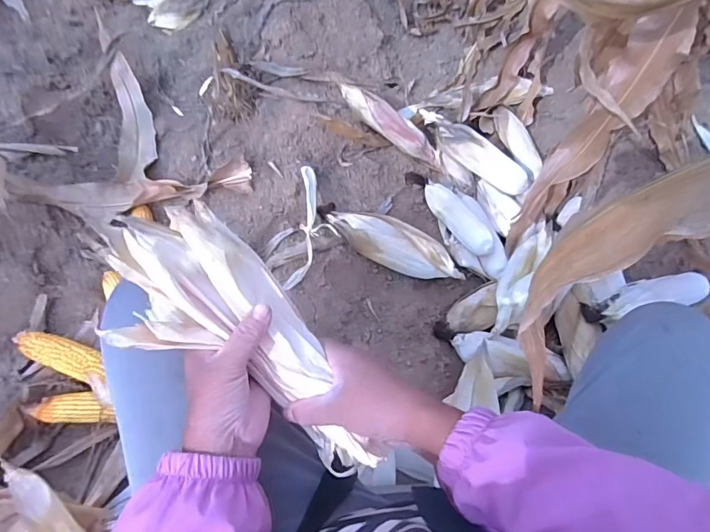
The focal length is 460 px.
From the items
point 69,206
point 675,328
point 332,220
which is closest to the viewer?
point 675,328

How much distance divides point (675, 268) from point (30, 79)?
1598 mm

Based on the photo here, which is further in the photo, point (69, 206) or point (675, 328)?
point (69, 206)

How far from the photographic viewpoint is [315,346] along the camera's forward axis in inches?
16.48

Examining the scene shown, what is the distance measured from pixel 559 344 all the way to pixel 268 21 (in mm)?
1117

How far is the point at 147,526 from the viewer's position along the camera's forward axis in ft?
1.056

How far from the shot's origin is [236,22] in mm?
1335

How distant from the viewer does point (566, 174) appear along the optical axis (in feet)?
2.992

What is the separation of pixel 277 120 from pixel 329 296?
475 mm

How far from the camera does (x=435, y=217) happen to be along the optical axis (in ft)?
3.447

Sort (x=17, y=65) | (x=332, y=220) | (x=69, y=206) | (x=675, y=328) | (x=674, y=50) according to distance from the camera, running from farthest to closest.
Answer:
1. (x=17, y=65)
2. (x=69, y=206)
3. (x=332, y=220)
4. (x=674, y=50)
5. (x=675, y=328)

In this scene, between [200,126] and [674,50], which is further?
[200,126]

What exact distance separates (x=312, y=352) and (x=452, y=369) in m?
0.532

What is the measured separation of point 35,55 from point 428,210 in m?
1.096

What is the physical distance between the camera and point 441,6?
1432 millimetres

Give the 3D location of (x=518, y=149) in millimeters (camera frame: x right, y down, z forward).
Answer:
(422, -302, 1150)

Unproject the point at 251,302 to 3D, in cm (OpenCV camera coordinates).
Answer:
(-8.4, 2.9, 38.3)

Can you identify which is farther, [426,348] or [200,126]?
[200,126]

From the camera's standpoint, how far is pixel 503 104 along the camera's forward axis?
1184mm

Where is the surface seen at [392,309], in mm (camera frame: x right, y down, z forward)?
(76, 85, 933)

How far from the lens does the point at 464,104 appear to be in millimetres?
1147

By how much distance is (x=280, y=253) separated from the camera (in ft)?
3.096

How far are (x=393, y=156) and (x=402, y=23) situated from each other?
1.849ft
